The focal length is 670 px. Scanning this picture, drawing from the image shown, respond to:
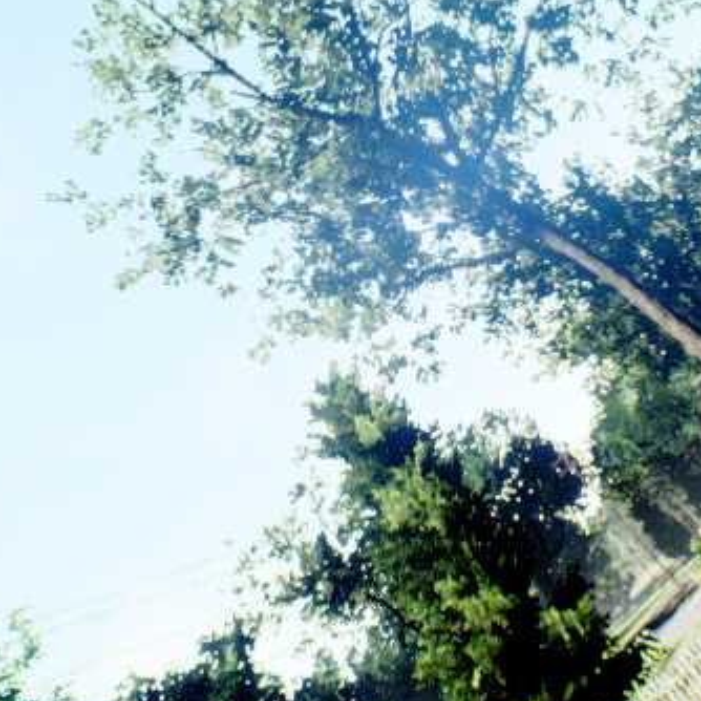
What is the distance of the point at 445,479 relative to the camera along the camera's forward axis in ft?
87.7

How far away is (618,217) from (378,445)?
12.9m

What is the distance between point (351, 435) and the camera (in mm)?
28842

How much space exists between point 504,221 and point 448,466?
10019 mm

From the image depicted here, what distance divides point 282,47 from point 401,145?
4.28 m

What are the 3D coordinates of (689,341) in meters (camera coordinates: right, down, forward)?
(8.69, -0.33, 16.72)

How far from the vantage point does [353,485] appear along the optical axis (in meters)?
28.7

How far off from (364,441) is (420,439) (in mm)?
2404

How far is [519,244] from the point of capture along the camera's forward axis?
1882 centimetres

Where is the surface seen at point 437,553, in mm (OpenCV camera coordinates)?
(3248, 6853, 25515)

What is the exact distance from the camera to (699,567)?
4313cm

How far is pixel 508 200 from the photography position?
18345 millimetres

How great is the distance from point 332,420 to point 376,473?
2715mm

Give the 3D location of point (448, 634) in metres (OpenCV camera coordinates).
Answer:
(3.59, 9.57, 25.68)

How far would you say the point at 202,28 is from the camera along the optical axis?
1782 centimetres

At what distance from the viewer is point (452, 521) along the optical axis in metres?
26.1

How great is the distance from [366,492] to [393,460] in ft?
5.11

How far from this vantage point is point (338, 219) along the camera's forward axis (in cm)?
2199
